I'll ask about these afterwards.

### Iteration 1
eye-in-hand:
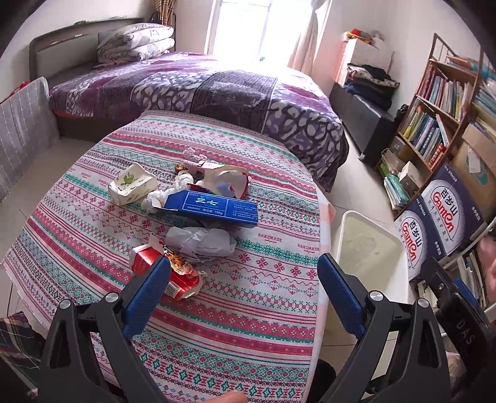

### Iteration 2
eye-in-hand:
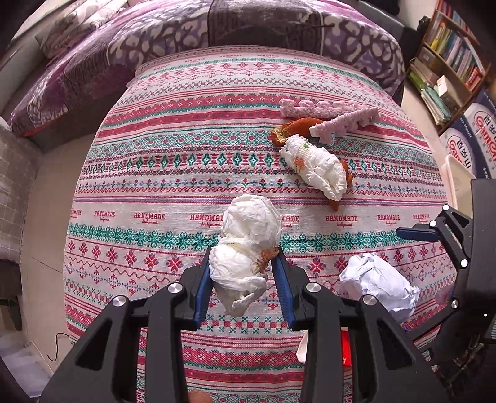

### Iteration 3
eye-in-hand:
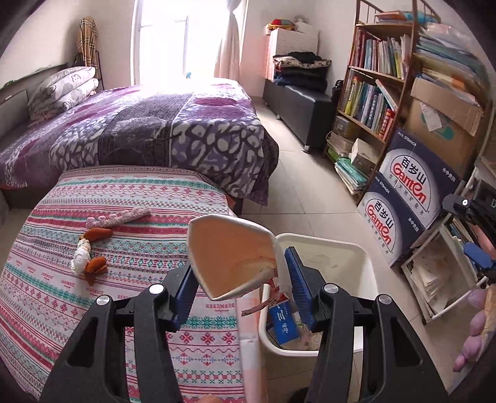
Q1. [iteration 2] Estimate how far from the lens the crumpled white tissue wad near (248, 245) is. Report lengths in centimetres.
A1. Depth: 9 cm.

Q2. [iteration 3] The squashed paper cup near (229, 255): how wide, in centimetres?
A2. Maybe 4 cm.

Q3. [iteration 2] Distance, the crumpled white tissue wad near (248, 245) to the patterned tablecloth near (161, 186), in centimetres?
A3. roughly 15 cm

